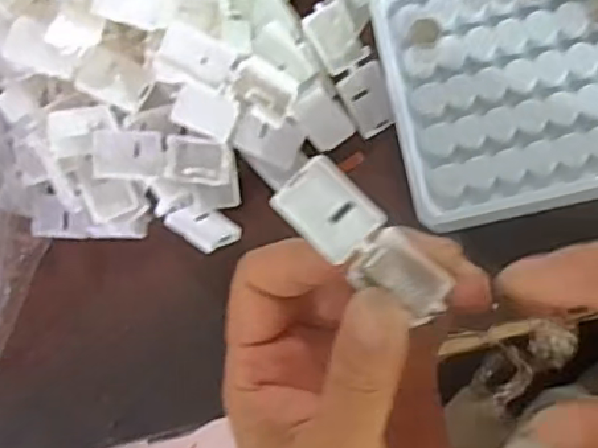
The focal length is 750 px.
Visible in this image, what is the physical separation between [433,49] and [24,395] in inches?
9.42

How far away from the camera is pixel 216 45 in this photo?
298 millimetres

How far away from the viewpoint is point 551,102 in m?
0.272

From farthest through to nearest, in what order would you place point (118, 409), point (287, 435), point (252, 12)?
point (118, 409), point (252, 12), point (287, 435)

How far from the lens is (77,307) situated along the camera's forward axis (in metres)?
0.350

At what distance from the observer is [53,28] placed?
0.291 m

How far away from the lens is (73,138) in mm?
315

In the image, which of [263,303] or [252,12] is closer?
[263,303]

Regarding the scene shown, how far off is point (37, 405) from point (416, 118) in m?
0.216

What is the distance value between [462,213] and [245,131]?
0.098 meters

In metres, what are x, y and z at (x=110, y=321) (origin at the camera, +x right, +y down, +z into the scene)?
(-0.084, 0.045, 0.348)

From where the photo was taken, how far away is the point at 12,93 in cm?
33.1

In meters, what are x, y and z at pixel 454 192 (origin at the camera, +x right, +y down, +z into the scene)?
(0.059, -0.012, 0.280)

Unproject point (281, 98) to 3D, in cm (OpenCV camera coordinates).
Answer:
(-0.6, -5.2, 31.2)

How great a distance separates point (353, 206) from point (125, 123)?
13.8 centimetres

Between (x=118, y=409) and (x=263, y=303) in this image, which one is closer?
(x=263, y=303)

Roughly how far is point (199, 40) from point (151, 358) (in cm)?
14.3

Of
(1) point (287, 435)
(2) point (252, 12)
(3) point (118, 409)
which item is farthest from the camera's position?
(3) point (118, 409)

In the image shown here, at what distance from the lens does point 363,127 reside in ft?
1.033

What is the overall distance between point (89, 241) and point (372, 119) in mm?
139

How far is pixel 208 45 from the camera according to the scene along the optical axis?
29.8cm

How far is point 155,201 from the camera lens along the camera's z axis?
32.9cm
